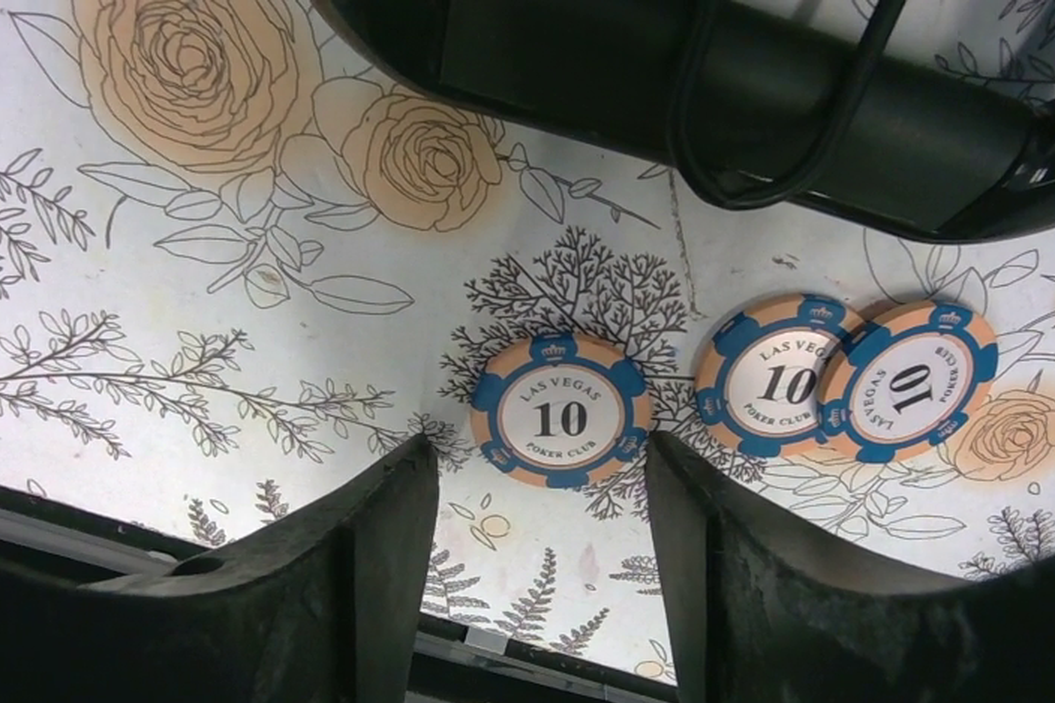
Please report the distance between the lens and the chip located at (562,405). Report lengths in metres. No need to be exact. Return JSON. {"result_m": 0.14}
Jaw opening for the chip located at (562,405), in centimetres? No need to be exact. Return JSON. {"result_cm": 4}
